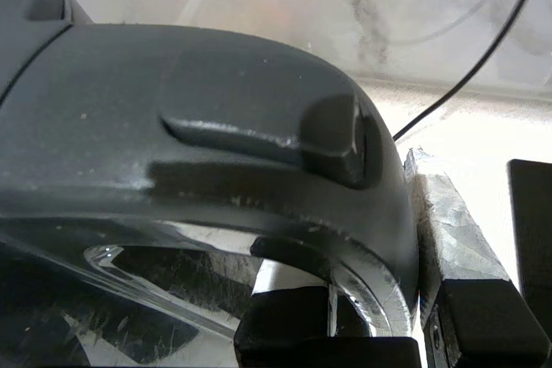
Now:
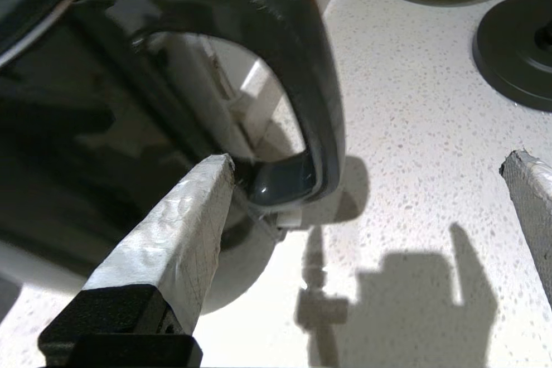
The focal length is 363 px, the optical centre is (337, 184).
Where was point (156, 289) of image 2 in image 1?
on the gripper
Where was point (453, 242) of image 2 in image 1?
out of view
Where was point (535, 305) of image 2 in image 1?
out of view
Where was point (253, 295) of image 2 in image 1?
out of view
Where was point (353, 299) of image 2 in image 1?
out of view
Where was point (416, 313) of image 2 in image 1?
out of view
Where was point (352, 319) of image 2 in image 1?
out of view
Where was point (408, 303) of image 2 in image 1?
out of view
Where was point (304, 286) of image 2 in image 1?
out of view
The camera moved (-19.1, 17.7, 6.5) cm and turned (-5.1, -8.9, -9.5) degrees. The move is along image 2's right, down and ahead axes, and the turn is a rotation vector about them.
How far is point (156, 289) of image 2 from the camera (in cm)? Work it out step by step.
In image 1: it moves with the camera, so can't triangulate
Estimated depth ~ 7.5 cm
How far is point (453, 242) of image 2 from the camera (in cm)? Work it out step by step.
In image 1: out of view, so can't triangulate
Estimated depth ~ 28.0 cm
